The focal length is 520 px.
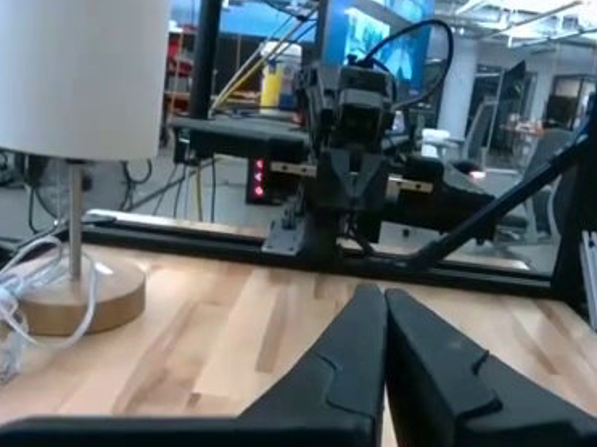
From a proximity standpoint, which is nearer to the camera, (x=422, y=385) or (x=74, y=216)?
(x=422, y=385)

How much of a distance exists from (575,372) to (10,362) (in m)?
0.554

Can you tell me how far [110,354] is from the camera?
508 mm

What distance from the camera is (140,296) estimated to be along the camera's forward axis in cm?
57.8

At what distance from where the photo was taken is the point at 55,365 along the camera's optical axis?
484mm

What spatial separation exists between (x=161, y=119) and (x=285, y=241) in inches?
11.32

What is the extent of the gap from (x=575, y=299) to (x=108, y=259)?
0.645 metres

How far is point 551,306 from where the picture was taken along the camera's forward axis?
2.359ft

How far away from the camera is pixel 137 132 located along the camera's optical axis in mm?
524

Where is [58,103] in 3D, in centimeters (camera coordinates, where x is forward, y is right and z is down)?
(47.1, -20.9, -10.5)

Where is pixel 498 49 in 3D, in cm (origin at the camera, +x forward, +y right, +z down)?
(464.9, 183.9, -160.7)

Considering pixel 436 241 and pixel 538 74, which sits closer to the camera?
pixel 436 241

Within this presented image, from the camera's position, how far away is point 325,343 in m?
0.080

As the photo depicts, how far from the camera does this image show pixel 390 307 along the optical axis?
9.5 cm

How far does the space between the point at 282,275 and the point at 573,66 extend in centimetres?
461.6

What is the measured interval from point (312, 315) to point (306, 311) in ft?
0.039

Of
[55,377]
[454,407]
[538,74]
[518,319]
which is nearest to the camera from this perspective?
[454,407]

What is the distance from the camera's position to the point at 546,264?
0.847m

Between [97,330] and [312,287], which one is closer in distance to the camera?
[97,330]

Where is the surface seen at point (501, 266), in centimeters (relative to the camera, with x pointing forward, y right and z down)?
(79.8, 32.0, 6.7)

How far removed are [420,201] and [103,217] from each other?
0.498 metres

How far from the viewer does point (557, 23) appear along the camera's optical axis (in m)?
4.477

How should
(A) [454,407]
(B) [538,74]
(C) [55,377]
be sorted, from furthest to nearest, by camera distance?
(B) [538,74]
(C) [55,377]
(A) [454,407]
